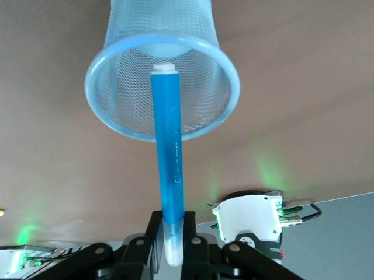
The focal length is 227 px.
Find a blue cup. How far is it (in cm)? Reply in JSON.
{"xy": [134, 122], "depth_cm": 16.7}
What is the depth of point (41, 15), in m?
0.183
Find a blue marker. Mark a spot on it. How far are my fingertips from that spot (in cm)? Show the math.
Where the fingertips would meet: at (173, 222), depth: about 16.4 cm
Blue marker: at (168, 169), depth: about 13.6 cm
Ahead = object depth - fingertip depth = 13.6 - 16.4 = -2.8 cm
Right of the fingertips: about -0.1 cm
Down from the fingertips: about -4.3 cm
Straight-line distance = sqrt(ahead^2 + right^2 + down^2) = sqrt((-2.8)^2 + (-0.1)^2 + (-4.3)^2) = 5.1 cm
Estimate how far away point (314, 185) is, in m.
0.543
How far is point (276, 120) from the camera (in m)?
0.320
